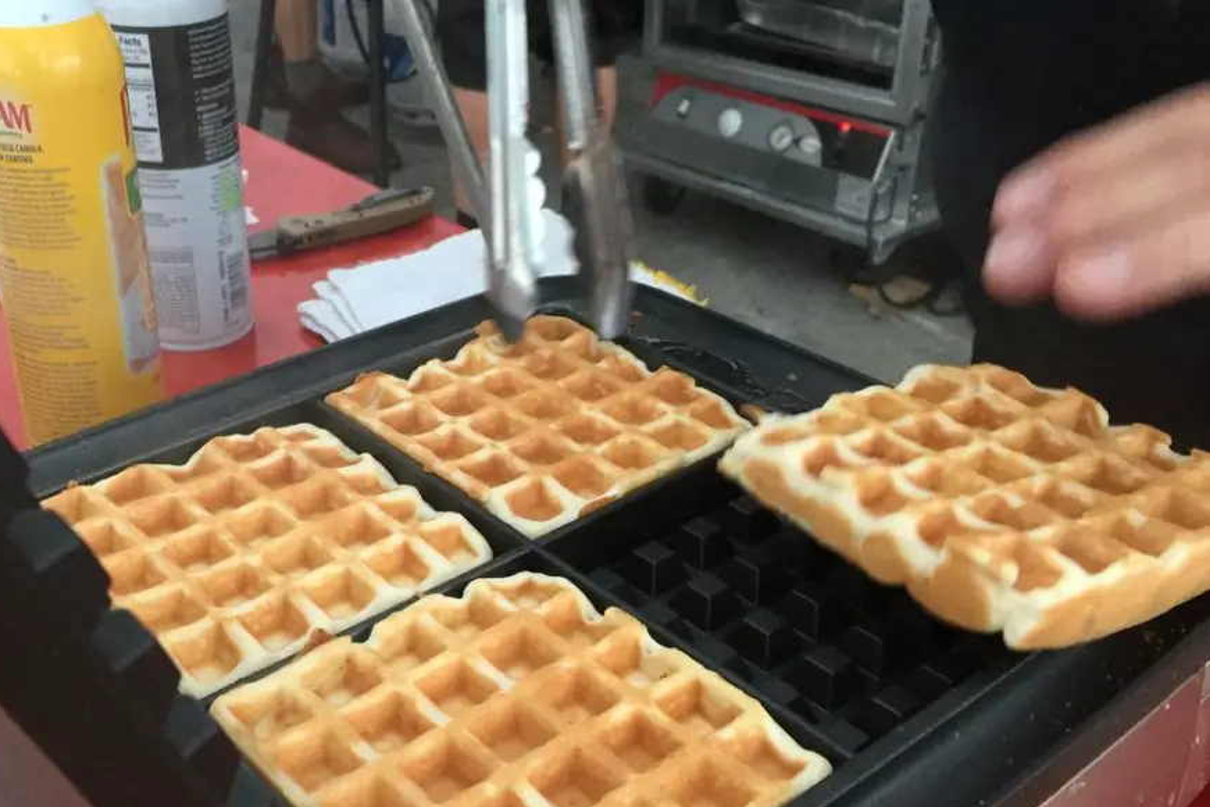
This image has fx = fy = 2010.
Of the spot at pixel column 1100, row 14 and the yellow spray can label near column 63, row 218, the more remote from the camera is the spot at pixel column 1100, row 14.
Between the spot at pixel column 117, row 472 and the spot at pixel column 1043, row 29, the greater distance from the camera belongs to the spot at pixel column 1043, row 29.
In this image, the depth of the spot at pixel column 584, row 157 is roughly 75 cm.
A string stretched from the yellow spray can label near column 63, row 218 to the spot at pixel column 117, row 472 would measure 12 cm.
